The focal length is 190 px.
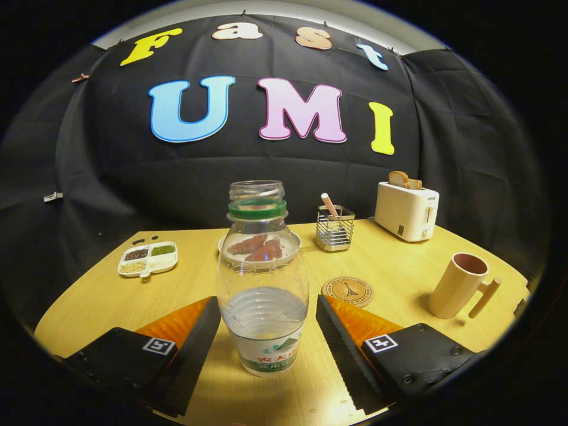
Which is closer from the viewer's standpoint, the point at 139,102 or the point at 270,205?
the point at 270,205

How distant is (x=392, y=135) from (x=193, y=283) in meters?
1.068

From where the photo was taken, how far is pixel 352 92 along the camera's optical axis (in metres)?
0.683

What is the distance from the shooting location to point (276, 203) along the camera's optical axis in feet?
0.336

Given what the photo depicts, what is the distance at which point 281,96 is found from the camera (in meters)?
0.593

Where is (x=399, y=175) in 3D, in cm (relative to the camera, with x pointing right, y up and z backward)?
(36.5, 13.8, -52.4)

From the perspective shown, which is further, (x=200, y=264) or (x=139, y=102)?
(x=139, y=102)

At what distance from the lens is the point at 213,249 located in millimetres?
462

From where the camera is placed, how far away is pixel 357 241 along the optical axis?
528 millimetres

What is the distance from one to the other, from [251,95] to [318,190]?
0.473 m

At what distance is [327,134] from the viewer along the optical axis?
2.236ft

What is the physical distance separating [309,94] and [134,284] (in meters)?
0.873

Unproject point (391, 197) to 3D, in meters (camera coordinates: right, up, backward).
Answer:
(0.342, 0.058, -0.549)

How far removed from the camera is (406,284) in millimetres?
282

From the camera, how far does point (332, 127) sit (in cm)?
68.3

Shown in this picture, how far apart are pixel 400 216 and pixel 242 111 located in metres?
0.637

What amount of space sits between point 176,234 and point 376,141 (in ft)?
3.048

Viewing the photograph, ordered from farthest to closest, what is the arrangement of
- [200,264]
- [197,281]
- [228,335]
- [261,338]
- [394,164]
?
1. [394,164]
2. [200,264]
3. [197,281]
4. [228,335]
5. [261,338]

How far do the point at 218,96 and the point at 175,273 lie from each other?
25.13 inches

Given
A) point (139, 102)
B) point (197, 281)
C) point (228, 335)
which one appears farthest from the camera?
point (139, 102)

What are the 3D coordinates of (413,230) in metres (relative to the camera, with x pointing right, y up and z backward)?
(0.377, -0.053, -0.468)

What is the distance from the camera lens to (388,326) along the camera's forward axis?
0.084 meters
